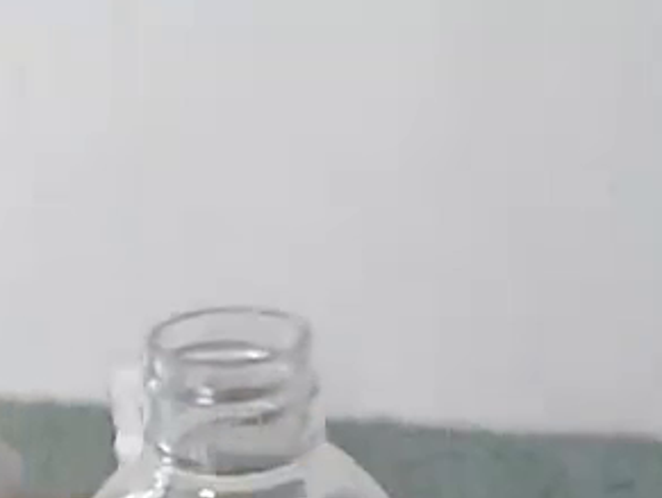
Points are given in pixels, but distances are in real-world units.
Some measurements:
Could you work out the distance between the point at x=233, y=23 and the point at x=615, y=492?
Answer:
Roughly 12.0 in
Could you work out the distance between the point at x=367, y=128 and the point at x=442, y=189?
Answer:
Roughly 2.1 in
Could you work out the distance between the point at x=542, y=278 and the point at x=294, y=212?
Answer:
Roughly 5.7 in
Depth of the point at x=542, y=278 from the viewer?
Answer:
Roughly 23.1 in
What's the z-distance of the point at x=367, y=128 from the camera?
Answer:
Roughly 21.7 in
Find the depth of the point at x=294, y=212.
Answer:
Roughly 22.7 in
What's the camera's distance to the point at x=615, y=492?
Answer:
Roughly 20.6 in
